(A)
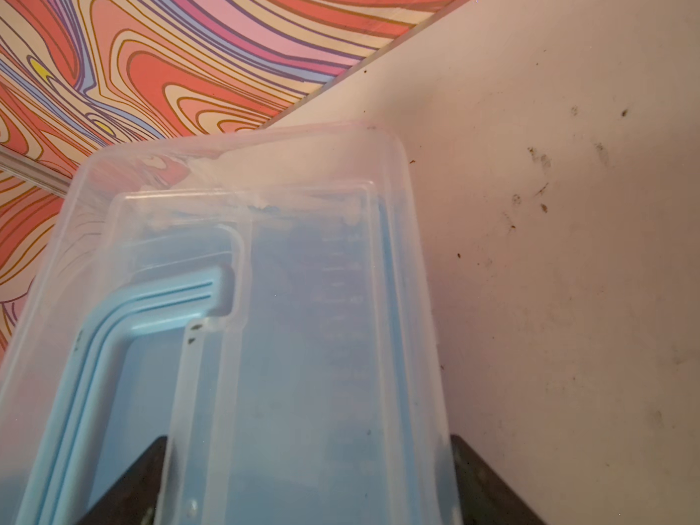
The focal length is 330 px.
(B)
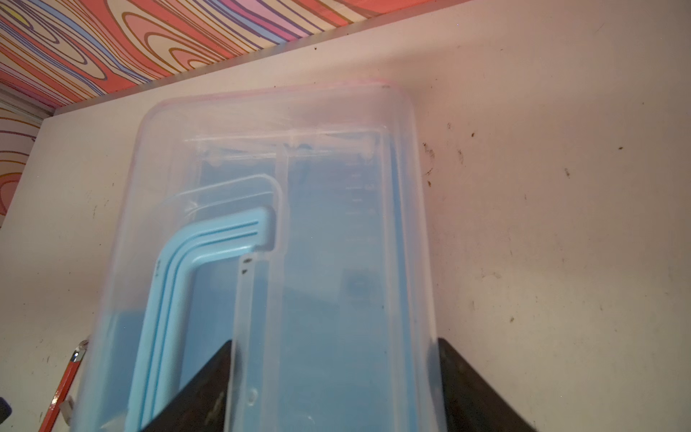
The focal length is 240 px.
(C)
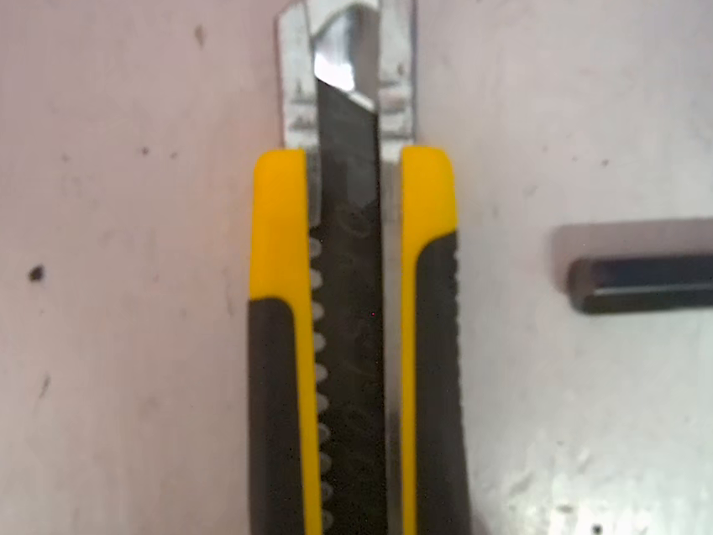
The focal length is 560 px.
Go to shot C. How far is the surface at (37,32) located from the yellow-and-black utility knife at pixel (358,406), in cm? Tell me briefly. Just about 7.1cm.
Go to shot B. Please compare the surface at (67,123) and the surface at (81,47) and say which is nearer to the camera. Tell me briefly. The surface at (81,47) sits closer.
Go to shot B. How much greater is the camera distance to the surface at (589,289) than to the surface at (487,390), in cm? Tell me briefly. The surface at (589,289) is 9.5cm farther back.
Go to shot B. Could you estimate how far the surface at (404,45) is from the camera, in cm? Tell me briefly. The camera is 26.3cm from the surface at (404,45).
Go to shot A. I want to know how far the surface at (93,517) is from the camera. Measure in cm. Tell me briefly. 6.0cm, roughly.
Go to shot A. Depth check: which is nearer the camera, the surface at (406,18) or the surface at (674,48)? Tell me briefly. That would be the surface at (674,48).
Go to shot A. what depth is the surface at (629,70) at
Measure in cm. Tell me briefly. About 19.7cm from the camera.
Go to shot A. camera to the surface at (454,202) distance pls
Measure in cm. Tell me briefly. Estimated at 22.7cm.
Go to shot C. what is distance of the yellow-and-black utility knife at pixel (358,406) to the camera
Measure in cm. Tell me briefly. About 8.3cm.
